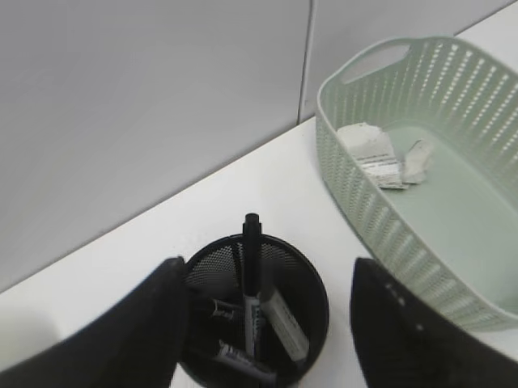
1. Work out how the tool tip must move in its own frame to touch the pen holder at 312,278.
1.0 inches to the right, 1.9 inches down, 3.1 inches forward.
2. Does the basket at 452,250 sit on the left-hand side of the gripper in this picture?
No.
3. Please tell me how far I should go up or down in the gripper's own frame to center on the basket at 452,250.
3.6 inches down.
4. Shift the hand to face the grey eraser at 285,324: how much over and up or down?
0.4 inches to the right, 2.5 inches down.
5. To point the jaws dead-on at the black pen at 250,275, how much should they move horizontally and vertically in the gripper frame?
0.3 inches to the left, 1.9 inches down.
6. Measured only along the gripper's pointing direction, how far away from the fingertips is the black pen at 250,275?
3.3 inches.
